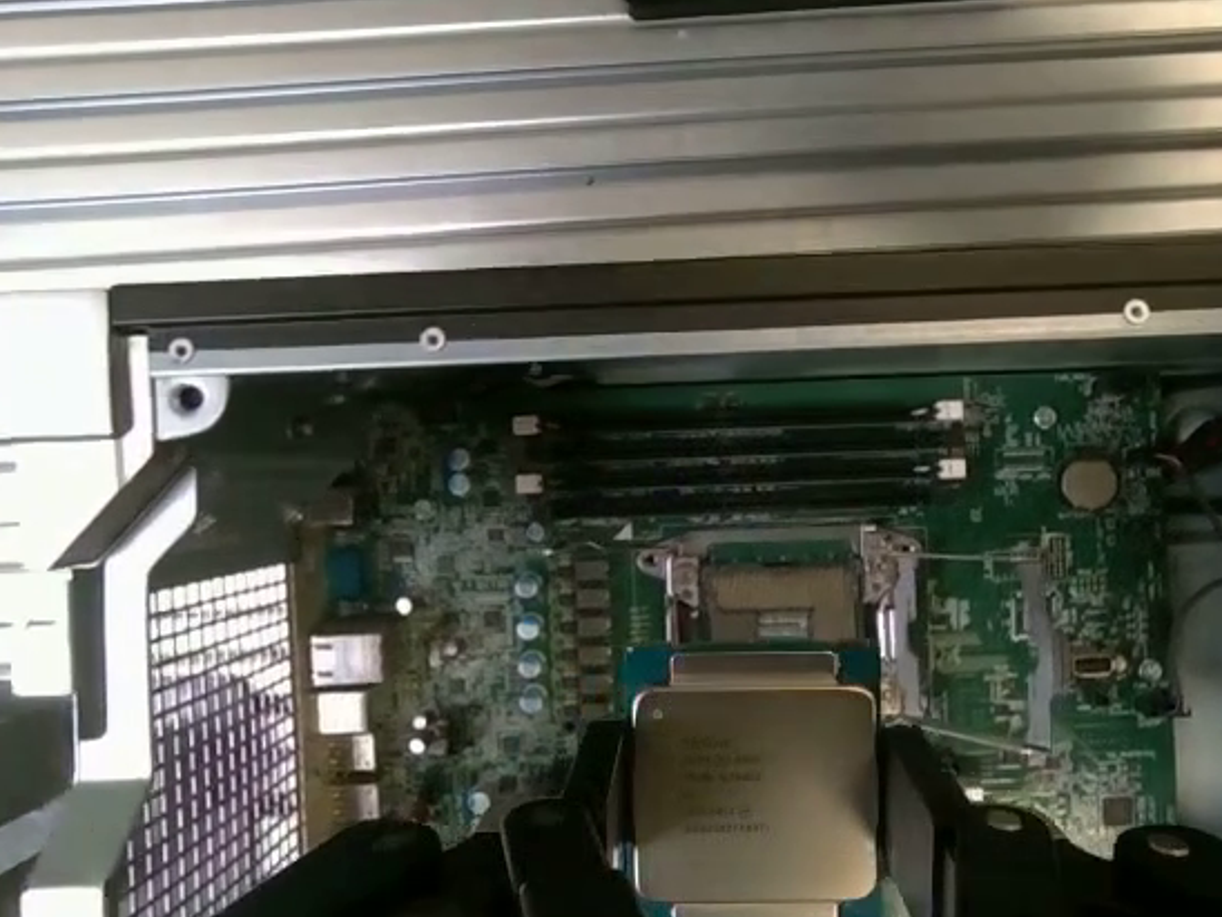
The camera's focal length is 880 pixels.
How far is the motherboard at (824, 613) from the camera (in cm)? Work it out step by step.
True size ≈ 30.4 cm
Edge pixels: (342, 613), (1167, 613)
Apparent size = 1167 - 342 = 825 px
Distance from the camera = focal length * true size / apparent size = 880 * 30.4 / 825 = 32.4 cm
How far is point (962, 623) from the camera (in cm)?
32.4
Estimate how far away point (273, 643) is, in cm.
27.4
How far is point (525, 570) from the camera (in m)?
0.325
